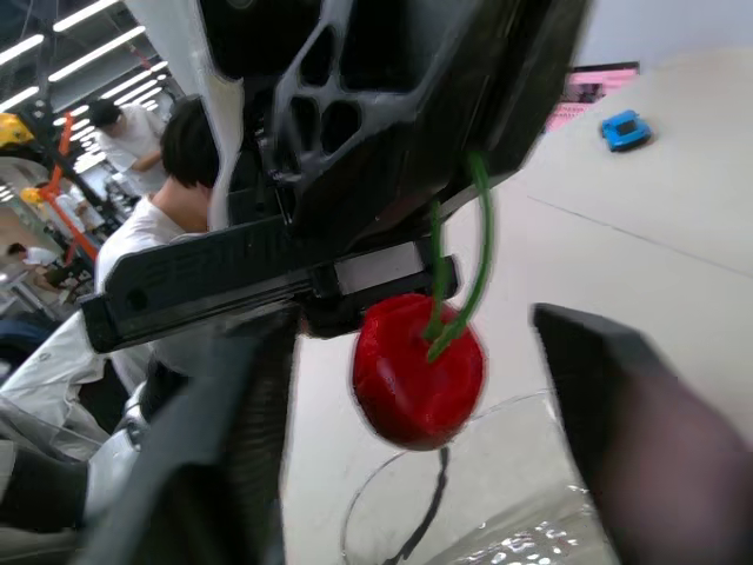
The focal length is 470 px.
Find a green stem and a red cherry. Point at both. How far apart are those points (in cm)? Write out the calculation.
Green stem: at (453, 330), depth ≈ 8.7 cm
Red cherry: at (417, 403), depth ≈ 8.2 cm
Offset in the image plane ≈ 1.4 cm
Depth offset = 8.7 - 8.2 = 0.5 cm
Straight-line distance = √(offset in the image plane² + depth offset²) = √(1.4² + 0.5²) = 1.5 cm
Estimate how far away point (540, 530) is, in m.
0.27
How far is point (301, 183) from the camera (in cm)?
7.7
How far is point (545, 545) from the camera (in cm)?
25.7
